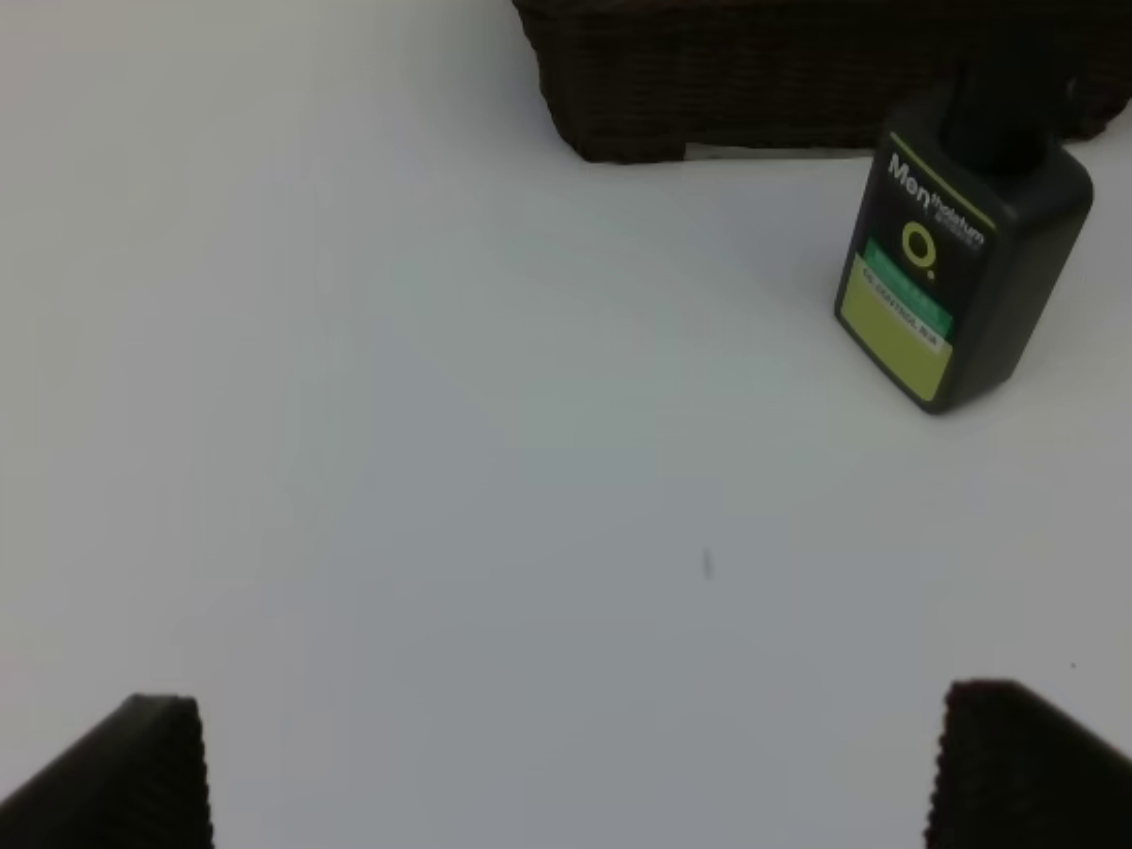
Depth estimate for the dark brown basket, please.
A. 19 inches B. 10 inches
A
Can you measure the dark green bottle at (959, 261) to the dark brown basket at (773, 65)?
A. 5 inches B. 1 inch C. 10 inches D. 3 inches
A
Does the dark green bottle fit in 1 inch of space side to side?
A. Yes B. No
B
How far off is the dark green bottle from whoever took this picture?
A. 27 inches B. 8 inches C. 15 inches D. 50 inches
C
